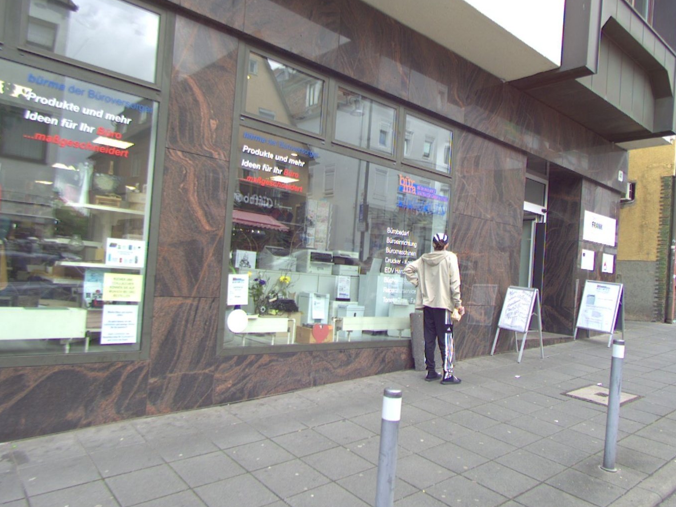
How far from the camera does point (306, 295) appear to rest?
634cm

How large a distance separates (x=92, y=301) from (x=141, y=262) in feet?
1.84

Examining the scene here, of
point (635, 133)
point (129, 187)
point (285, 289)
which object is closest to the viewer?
point (129, 187)

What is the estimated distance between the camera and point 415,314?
6193 millimetres

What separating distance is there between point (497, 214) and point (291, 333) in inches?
151

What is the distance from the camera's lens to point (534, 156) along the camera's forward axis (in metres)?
8.16

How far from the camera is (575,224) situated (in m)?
9.19

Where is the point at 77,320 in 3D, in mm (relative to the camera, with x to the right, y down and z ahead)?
(-2027, 508, 3842)

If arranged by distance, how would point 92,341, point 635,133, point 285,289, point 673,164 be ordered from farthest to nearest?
point 673,164, point 635,133, point 285,289, point 92,341

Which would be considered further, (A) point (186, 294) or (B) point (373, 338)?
(B) point (373, 338)

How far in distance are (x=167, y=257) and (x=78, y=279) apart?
1.03 metres

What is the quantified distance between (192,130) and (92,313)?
173cm

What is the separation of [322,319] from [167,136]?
3108 mm

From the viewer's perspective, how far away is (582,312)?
9.00 m

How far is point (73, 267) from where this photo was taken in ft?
14.9

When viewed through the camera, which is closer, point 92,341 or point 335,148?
point 92,341

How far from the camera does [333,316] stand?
21.4 ft

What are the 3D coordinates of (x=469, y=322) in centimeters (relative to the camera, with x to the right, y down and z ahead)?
(185, 93, 695)

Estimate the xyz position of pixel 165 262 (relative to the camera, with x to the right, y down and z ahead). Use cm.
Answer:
(-145, 7, 417)

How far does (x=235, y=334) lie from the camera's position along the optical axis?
521 centimetres

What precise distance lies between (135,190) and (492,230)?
16.4ft

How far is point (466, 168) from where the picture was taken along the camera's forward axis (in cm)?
683

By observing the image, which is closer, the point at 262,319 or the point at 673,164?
the point at 262,319
